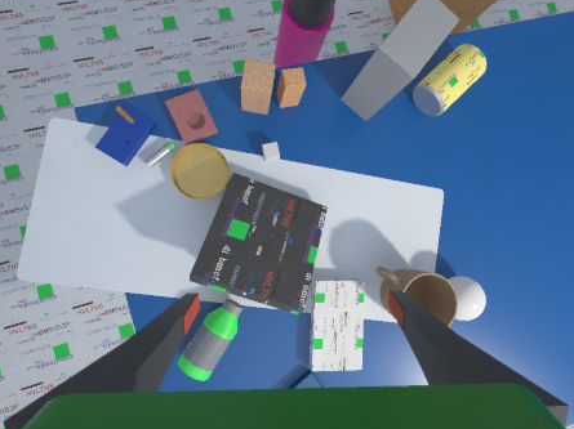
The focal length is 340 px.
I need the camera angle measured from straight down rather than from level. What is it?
roughly 7 degrees
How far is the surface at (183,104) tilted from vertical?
roughly 90 degrees
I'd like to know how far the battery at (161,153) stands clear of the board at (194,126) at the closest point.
roughly 1.5 centimeters
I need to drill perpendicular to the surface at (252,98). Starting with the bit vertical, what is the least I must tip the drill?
roughly 90 degrees
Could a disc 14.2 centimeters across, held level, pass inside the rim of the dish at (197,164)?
no
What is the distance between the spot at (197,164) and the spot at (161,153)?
roughly 5.5 centimeters
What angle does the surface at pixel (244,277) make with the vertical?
roughly 66 degrees
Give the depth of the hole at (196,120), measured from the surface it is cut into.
roughly 0.9 centimeters
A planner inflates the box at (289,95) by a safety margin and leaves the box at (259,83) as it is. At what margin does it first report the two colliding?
roughly 1.0 centimeters
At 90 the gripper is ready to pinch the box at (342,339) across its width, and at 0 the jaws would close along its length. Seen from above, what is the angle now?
roughly 87 degrees
